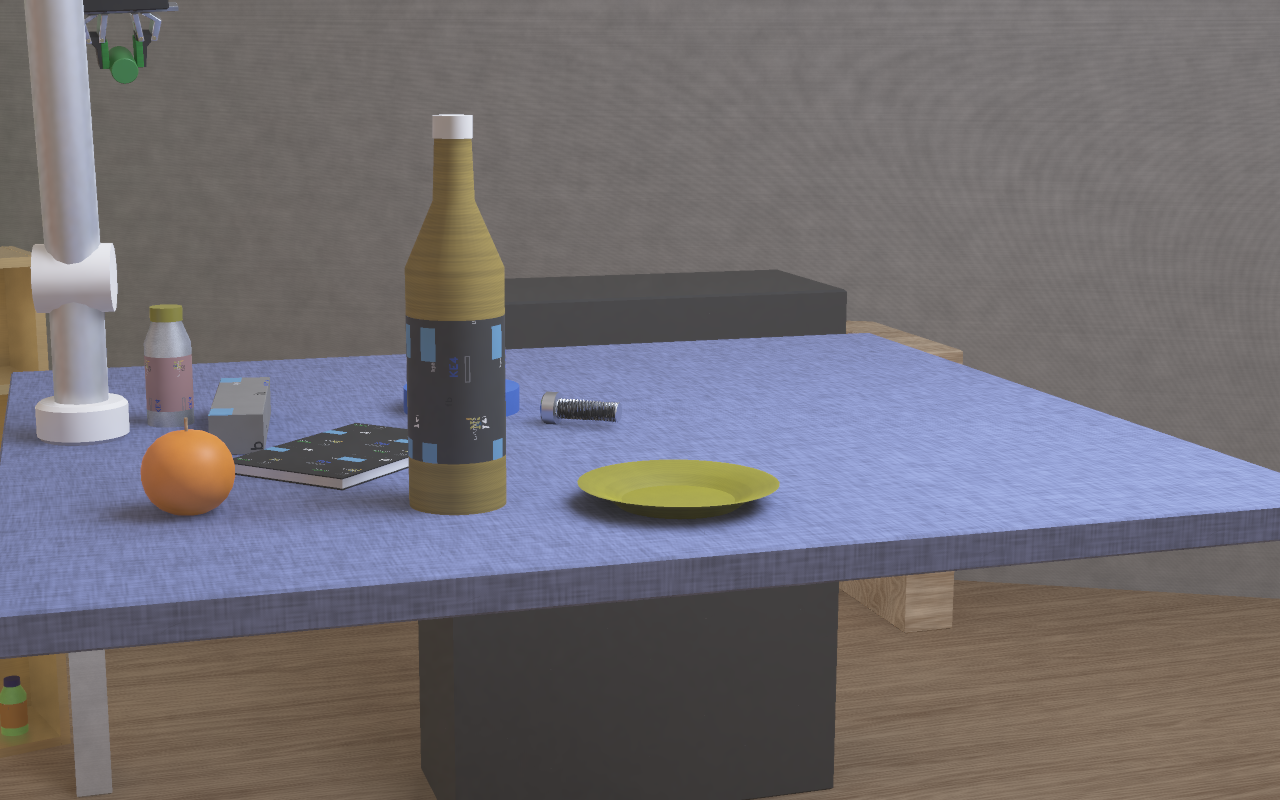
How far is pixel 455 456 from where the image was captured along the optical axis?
1.342 metres

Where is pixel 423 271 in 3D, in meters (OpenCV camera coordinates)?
(-0.162, -0.096, 1.321)

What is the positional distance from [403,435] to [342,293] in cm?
308.9

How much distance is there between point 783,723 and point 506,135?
6.287 ft

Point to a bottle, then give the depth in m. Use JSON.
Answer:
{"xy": [168, 369], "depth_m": 1.654}

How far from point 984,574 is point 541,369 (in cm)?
267.3

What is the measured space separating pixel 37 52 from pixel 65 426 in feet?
1.076

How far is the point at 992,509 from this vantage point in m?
1.377

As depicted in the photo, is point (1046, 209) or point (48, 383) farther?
point (1046, 209)

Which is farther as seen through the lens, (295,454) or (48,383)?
(48,383)

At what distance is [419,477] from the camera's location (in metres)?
1.356

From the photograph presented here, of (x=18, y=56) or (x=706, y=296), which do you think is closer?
(x=706, y=296)

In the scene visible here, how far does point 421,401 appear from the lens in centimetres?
134.2

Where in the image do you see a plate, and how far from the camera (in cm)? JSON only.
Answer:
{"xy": [678, 487], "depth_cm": 142.5}

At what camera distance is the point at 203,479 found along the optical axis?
1.317 meters

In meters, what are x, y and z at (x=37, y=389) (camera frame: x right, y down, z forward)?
(-0.632, -0.011, 1.851)

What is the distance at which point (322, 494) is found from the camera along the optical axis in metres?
1.413

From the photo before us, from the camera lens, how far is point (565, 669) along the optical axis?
296.0 cm

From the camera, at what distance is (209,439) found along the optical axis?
1334 millimetres
